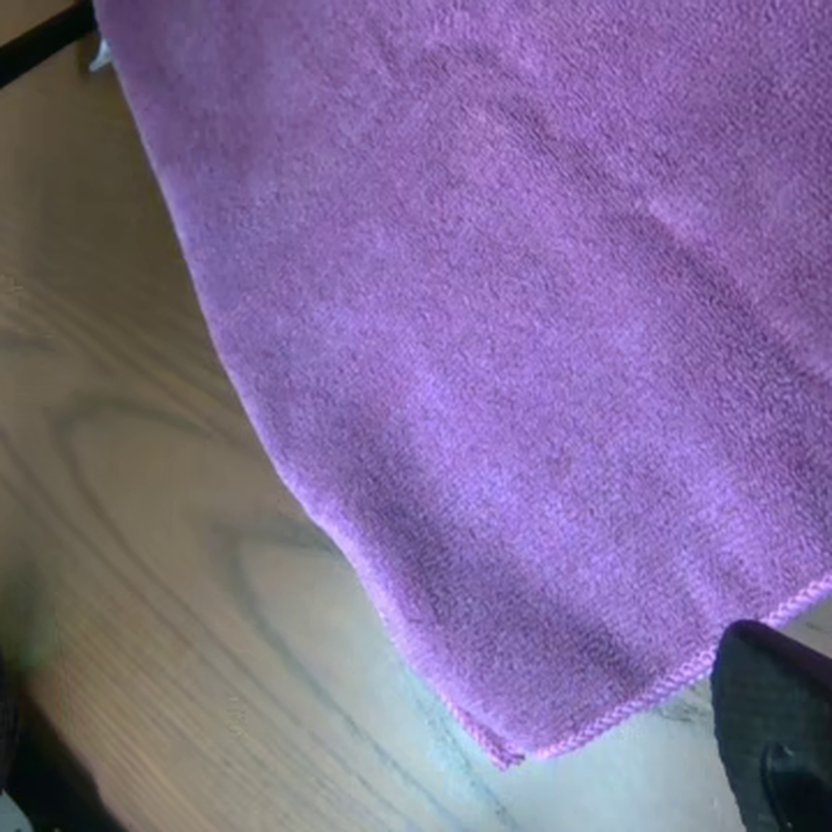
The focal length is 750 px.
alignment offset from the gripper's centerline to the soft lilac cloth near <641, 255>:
right by 7 cm; up by 3 cm
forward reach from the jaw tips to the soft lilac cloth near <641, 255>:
12 cm
